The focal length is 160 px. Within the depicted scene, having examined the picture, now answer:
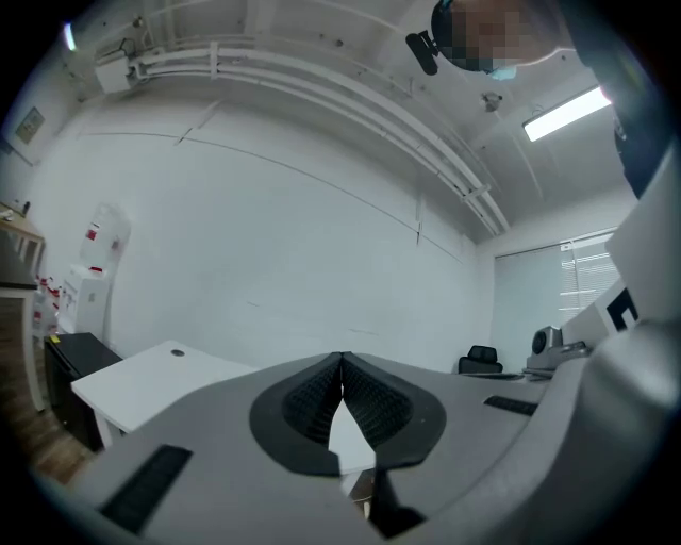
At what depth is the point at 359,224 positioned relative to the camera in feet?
4.20

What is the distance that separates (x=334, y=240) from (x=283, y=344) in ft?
2.64

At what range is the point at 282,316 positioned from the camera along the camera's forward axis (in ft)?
3.20

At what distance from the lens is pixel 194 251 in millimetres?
818

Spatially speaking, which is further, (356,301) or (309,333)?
(356,301)

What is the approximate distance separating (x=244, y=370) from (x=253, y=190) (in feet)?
3.74

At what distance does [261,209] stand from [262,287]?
0.54 m

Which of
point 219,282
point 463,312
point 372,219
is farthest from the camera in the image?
point 463,312

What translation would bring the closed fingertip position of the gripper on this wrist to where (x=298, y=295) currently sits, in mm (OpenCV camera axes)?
(-274, 96, 923)

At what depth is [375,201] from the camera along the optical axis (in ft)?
4.54

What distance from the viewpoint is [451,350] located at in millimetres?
1529

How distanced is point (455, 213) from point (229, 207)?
2638 mm

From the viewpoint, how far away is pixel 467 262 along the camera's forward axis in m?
1.84

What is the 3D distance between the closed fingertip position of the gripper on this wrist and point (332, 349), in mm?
1066

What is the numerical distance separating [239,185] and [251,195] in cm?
12.5

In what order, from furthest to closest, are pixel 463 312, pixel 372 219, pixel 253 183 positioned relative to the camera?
pixel 463 312 → pixel 372 219 → pixel 253 183

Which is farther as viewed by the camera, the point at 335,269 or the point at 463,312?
the point at 463,312

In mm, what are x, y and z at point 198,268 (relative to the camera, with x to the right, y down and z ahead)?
(-878, -25, 819)

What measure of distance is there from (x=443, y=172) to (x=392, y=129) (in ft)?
2.20

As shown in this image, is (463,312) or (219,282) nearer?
(219,282)

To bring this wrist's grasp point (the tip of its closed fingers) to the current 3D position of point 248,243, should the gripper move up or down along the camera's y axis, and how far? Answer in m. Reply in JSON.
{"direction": "up", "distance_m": 0.246}

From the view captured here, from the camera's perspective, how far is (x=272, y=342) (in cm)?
92.7

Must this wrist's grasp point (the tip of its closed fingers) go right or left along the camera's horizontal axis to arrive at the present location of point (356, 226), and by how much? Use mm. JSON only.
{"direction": "right", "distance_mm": 138}

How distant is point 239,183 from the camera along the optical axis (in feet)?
3.19

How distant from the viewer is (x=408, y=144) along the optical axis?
1.16m

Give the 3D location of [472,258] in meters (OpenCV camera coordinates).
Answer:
(1.928, -0.211, 1.921)

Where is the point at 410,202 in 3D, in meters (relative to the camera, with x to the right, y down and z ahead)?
(0.764, -0.753, 1.565)
